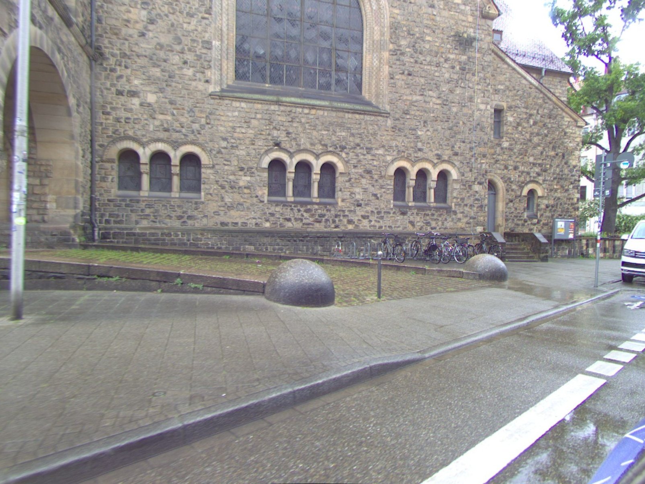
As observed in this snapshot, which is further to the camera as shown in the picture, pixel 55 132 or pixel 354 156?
pixel 354 156

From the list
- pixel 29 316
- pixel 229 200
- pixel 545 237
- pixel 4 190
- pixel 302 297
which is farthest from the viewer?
pixel 545 237

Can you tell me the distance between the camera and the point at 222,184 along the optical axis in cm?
1471

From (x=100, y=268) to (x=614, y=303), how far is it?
33.7 ft

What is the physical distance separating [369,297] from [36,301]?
567 centimetres

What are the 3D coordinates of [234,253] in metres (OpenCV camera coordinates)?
(-2.83, 0.36, 12.72)

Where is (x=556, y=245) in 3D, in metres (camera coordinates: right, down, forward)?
(11.71, 0.18, 20.25)

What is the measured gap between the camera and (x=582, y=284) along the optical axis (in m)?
11.0

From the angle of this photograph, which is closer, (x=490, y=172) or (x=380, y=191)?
(x=380, y=191)

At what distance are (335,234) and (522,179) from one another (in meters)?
10.4

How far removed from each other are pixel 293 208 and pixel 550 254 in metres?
13.6

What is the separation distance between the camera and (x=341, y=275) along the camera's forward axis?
34.1 ft

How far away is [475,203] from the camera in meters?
17.8

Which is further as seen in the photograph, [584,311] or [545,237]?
[545,237]

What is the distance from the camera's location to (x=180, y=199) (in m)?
14.3

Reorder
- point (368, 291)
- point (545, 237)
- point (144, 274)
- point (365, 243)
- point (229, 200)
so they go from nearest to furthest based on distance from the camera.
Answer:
point (144, 274), point (368, 291), point (229, 200), point (365, 243), point (545, 237)

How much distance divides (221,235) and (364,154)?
255 inches

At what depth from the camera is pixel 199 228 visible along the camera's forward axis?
47.4ft

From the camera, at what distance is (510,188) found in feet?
64.5

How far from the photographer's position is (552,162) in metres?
20.3

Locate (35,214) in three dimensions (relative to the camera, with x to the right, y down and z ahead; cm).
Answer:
(-840, -78, 1159)

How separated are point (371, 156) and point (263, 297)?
1058 centimetres

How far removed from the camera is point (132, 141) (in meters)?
13.8
